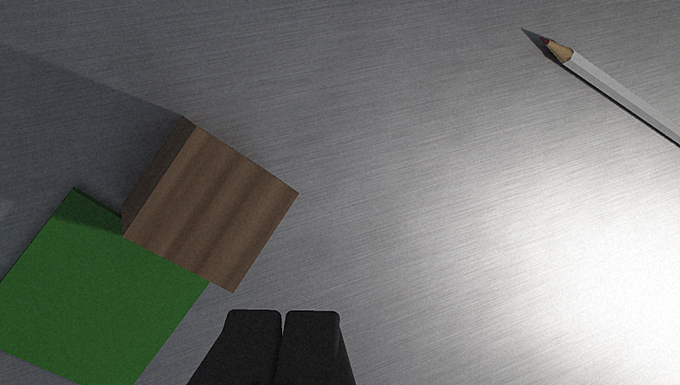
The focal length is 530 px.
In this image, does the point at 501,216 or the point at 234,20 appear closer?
the point at 234,20

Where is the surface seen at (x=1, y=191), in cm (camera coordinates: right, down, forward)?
(-10.5, 0.0, 16.5)

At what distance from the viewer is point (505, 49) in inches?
8.81

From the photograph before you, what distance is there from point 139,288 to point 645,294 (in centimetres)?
26.2

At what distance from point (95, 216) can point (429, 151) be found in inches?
5.05

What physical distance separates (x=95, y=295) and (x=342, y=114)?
107 mm

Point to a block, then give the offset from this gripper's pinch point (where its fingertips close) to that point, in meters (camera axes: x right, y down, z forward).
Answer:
(205, 206), offset (-0.029, -0.025, 0.059)

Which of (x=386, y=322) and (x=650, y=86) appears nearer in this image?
(x=386, y=322)

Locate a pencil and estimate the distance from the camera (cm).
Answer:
(613, 89), 24.2 cm

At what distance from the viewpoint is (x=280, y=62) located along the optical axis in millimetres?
189

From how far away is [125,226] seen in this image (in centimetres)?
15.2

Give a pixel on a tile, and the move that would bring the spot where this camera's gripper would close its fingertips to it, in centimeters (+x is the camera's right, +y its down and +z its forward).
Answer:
(91,297), offset (-7.3, 0.6, 8.3)

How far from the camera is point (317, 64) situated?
0.195 m

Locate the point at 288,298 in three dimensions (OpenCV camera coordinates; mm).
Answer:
(-20, 42, 211)

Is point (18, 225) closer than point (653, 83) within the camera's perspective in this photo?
Yes

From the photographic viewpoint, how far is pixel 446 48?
0.213 meters

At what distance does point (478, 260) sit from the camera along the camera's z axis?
243 mm

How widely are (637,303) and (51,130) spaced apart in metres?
0.294

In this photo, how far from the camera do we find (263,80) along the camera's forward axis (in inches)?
7.42

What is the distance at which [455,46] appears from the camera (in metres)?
0.215
